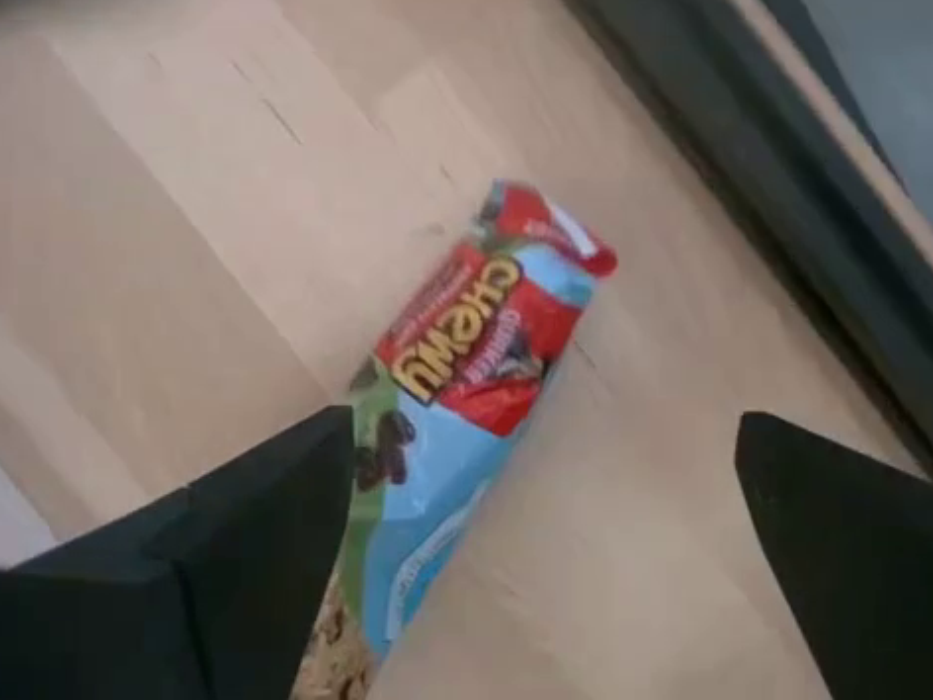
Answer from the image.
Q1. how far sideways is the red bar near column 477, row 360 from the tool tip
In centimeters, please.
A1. 1.3 centimeters left

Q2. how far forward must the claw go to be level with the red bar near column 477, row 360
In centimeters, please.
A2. 1.7 centimeters

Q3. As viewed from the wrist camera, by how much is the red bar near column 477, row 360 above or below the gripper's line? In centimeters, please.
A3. 0.9 centimeters up

